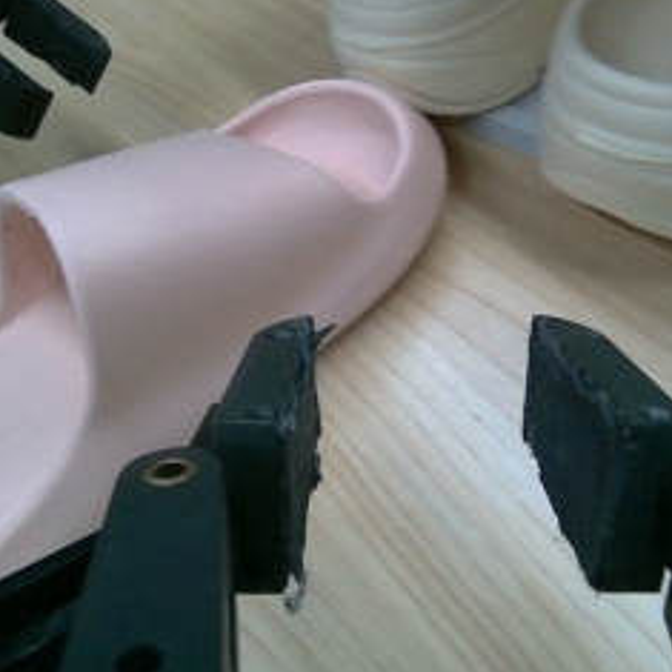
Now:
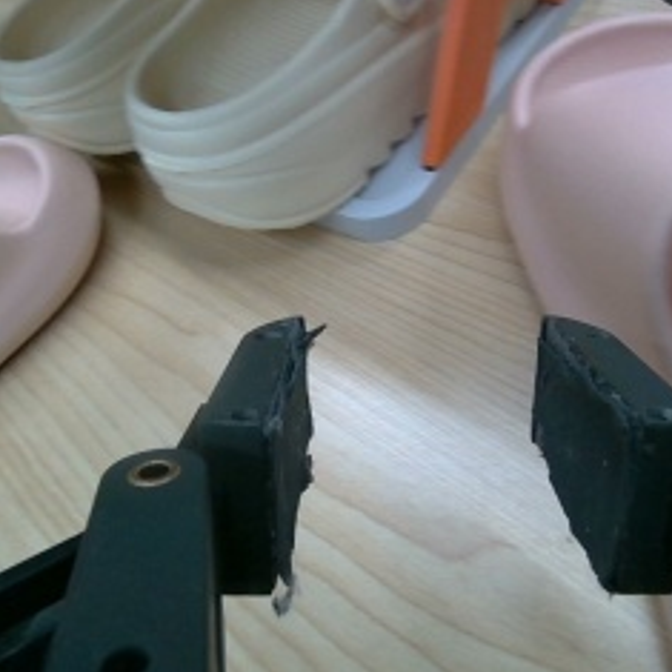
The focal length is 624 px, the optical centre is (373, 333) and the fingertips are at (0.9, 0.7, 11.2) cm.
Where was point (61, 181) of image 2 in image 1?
[419, 144]
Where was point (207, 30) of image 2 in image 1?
out of view
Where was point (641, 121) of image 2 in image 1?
out of view
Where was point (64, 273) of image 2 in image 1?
[407, 255]
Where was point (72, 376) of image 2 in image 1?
[406, 378]
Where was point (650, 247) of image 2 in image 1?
out of view
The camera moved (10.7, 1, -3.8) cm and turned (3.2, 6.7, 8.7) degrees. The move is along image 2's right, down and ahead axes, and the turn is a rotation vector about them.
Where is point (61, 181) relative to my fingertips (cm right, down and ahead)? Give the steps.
In image 1: (419, 144)
Lens distortion: small
Without the rotation = (419, 144) rotated by (-3.2, -6.7, -8.7) degrees = (320, 182)
Disparity in x = 320 - 61 = 259 px
Pixels from centre = 320 - 373 = -53 px
Depth = (focal length * move right - pixels from centre * move ahead) / disparity = (624 * 10.7 - (-53) * (-3.8)) / 259 = (6676.8 - 201.4) / 259 = 6475.4 / 259 = 25.0 cm
Right of the camera = (x - centre x) * depth / focal length = (61 - 373) * 25.0 / 624 = -12.5 cm
Down from the camera = (y - centre y) * depth / focal length = (181 - 333) * 25.0 / 624 = -6.1 cm
From the fingertips = (right, down, depth) - fingertips = (-12.5, -6.1, 25.0) - (0.9, 0.7, 11.2) = (-13.4, -6.8, 13.8) cm
Between the fingers? no
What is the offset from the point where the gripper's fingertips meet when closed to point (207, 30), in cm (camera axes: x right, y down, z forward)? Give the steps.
In image 1: out of view, so can't triangulate
Estimated depth ≈ 24.4 cm
Right of the camera ≈ -6.5 cm
Down from the camera ≈ -12.0 cm
From the fingertips = (right, down, depth) - fingertips = (-6.5, -12.0, 24.4) - (0.9, 0.7, 11.2) = (-7.4, -12.7, 13.2) cm
Between the fingers? no
